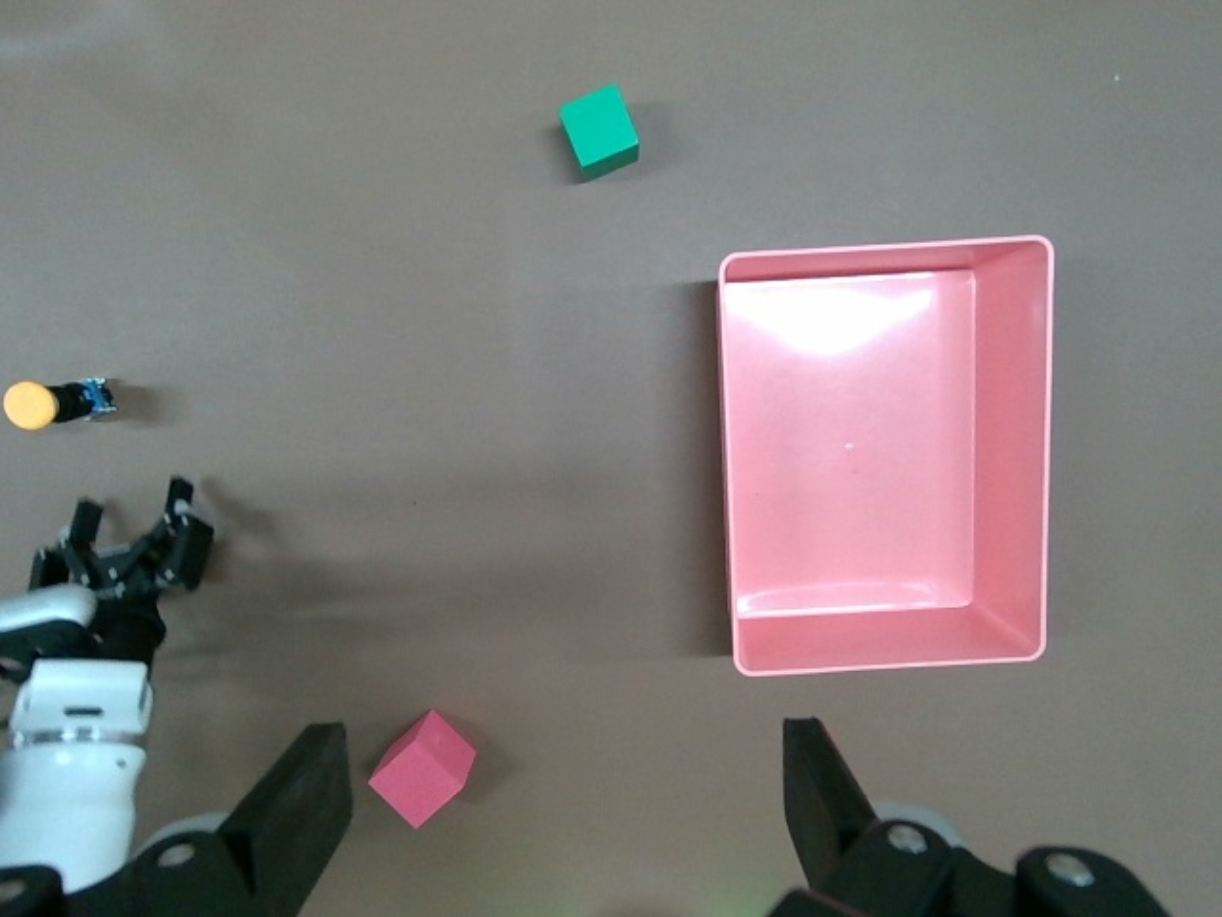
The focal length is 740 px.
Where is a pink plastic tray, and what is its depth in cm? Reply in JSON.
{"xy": [883, 455], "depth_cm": 64.9}
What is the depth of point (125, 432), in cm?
65.6
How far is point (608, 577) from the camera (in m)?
0.669
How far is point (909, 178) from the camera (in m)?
0.616
